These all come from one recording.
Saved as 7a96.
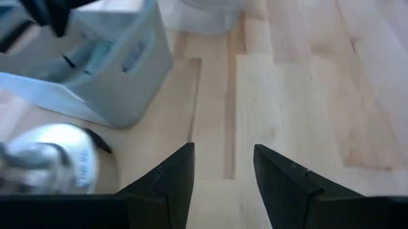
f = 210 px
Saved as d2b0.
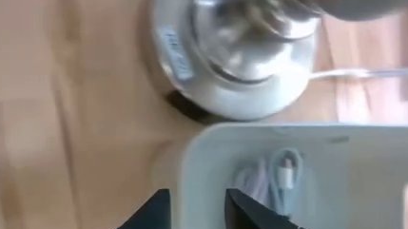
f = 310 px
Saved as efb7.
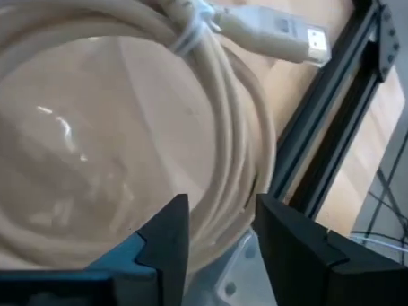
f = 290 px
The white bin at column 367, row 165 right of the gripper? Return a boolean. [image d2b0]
true
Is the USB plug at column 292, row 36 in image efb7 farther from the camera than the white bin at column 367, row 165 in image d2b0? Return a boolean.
false
